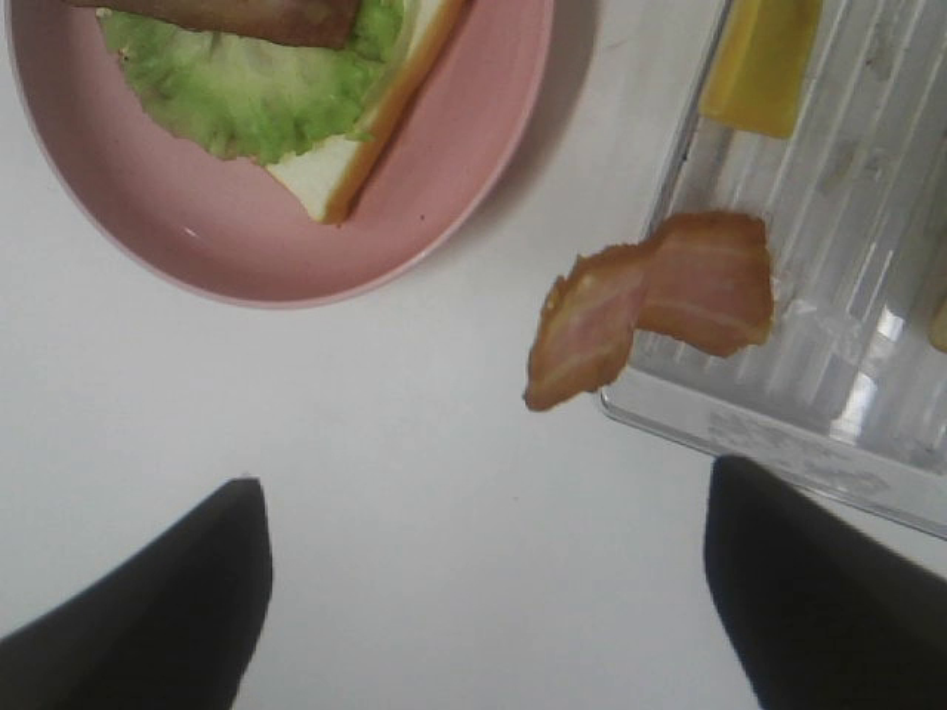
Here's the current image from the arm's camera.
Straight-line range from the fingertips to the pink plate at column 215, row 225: 21.2 centimetres.
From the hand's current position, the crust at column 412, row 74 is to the left.
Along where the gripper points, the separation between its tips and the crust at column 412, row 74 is 17.1 centimetres.
